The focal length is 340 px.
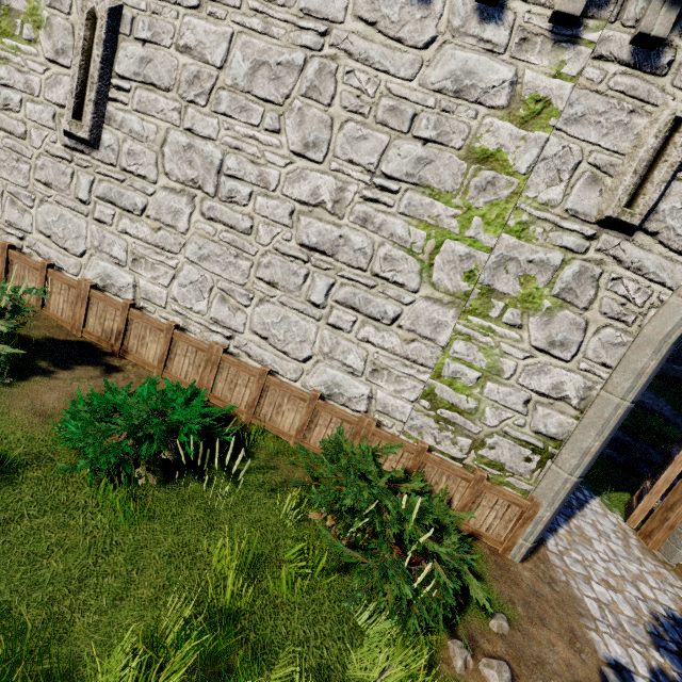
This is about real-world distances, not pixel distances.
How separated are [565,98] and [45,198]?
29.8 ft

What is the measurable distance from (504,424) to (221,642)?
4605mm

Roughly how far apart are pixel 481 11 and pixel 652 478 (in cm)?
1109

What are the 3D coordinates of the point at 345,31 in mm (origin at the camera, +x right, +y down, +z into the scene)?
(70, -4497, 4953)

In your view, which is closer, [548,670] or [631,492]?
[548,670]

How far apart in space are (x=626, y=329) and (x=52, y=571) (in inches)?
285

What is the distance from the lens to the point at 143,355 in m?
6.67

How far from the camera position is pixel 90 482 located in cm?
401

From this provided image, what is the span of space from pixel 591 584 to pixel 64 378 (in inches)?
374

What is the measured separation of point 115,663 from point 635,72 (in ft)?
26.6

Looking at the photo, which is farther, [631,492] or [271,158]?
[631,492]

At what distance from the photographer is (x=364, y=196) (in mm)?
5324

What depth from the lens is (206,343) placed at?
249 inches

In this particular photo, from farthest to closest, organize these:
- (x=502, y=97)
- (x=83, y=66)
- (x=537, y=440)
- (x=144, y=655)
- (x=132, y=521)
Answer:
1. (x=83, y=66)
2. (x=537, y=440)
3. (x=502, y=97)
4. (x=132, y=521)
5. (x=144, y=655)

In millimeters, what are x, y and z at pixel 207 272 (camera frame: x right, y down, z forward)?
(-2433, -1250, 6203)

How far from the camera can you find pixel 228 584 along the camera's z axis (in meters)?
3.61

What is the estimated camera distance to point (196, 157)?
5.84 meters

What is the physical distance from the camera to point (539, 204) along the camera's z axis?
4.77 m

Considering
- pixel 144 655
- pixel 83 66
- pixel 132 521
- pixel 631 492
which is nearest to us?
pixel 144 655

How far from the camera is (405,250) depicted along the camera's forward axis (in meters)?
5.34

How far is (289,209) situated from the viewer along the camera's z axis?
5.64m

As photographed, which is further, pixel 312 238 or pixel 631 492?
pixel 631 492

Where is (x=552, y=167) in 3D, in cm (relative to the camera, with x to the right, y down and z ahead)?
(289, -236, 466)
